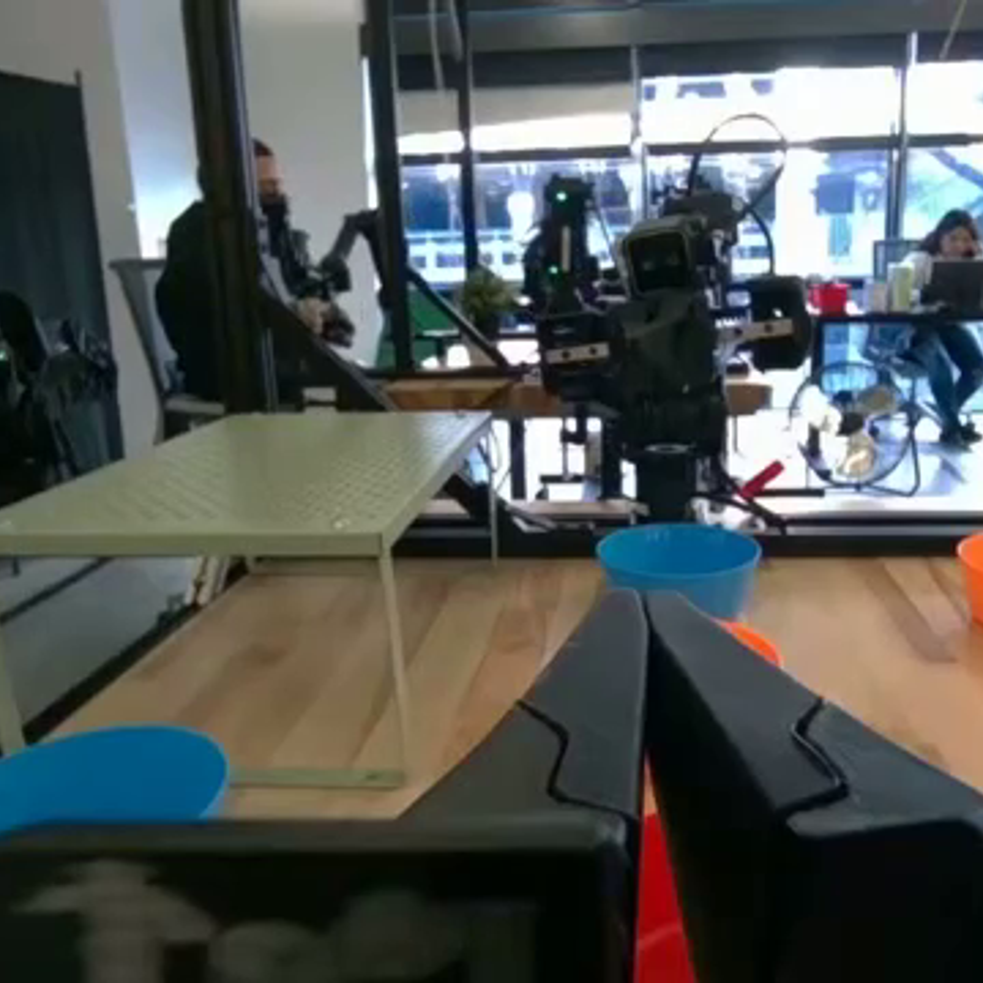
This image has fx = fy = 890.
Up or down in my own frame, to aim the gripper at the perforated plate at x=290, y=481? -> down
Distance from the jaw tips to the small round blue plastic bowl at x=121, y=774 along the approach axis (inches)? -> 9.3
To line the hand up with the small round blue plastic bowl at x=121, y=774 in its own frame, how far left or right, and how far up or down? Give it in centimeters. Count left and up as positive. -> (+21.8, -20.8)
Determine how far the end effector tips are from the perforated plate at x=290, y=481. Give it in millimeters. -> 432
